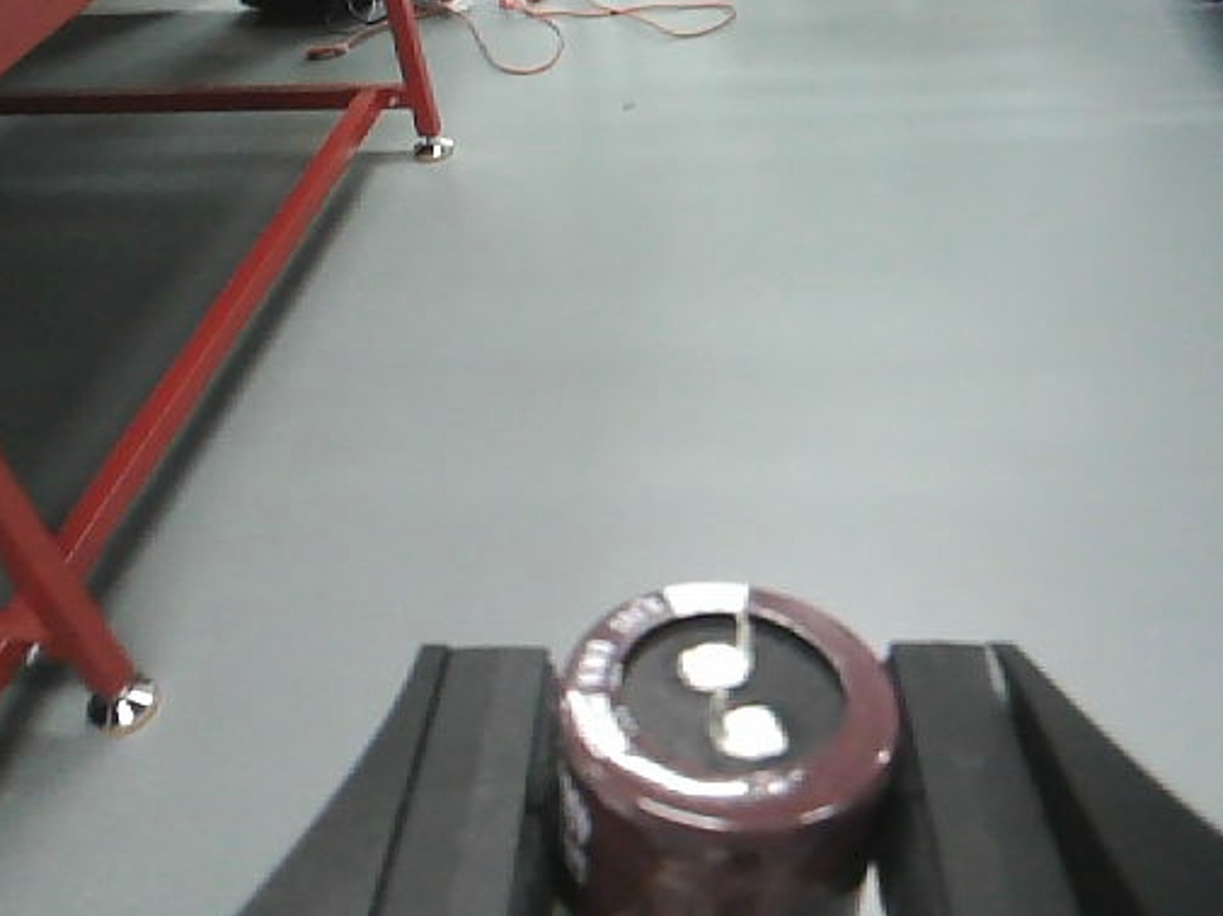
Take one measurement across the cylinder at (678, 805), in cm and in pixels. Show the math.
True span ≈ 3.0 cm
Edge pixels: (563, 804), (876, 809)
Span in pixels = √((876 − 563)² + (809 − 804)²) = 313 px
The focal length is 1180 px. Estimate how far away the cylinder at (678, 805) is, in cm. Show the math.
Distance from the camera = focal length × true span / span in pixels = 1180 × 3.0 / 313 = 11.3 cm
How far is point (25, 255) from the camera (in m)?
2.156
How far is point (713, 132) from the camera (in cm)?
236.2
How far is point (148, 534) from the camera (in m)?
1.610
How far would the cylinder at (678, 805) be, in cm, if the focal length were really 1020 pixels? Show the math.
Distance from the camera = focal length × true span / span in pixels = 1020 × 3.0 / 313 = 9.8 cm
